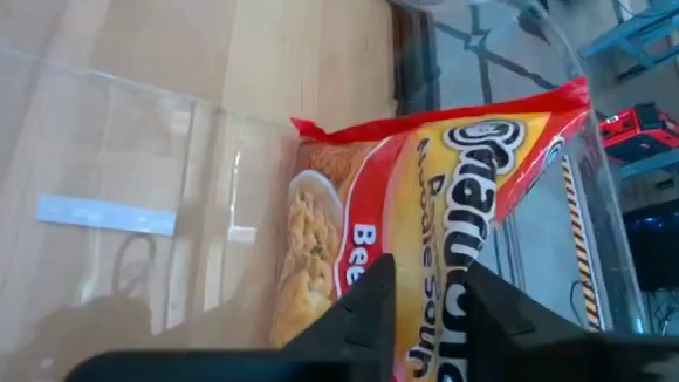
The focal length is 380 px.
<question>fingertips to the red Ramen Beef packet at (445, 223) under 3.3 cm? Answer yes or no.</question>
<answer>Yes</answer>
